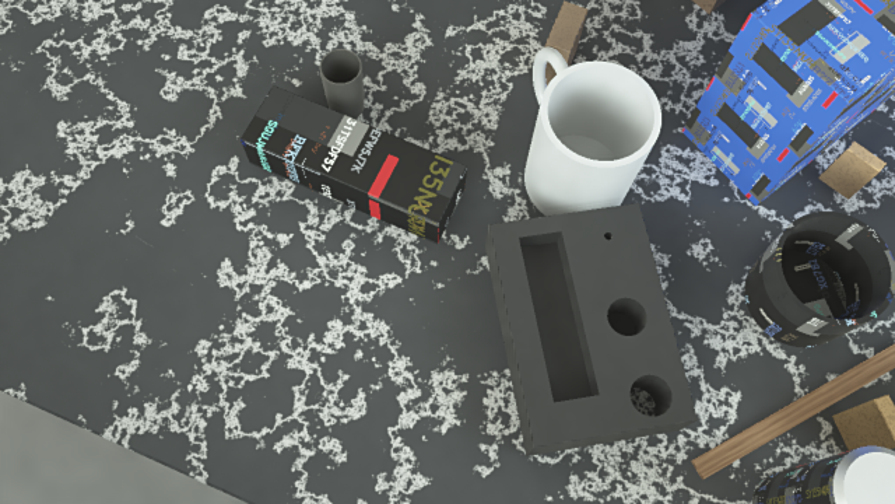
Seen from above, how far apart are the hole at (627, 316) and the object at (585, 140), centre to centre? 129 millimetres
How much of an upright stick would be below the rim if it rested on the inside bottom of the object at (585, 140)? 98 millimetres
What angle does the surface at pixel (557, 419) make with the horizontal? 0°
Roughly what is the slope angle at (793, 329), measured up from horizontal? 88°
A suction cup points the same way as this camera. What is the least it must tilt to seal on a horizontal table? 21°
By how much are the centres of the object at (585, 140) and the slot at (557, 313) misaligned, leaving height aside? 128 millimetres
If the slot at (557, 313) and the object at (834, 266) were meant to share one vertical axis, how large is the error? 193 millimetres
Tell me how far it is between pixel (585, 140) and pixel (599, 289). 144 millimetres
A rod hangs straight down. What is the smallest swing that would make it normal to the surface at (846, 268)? 88°
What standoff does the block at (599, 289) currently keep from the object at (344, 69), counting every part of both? 150 millimetres
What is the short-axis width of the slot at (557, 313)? 32 millimetres
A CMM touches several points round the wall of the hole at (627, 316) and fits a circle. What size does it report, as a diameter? 28 millimetres
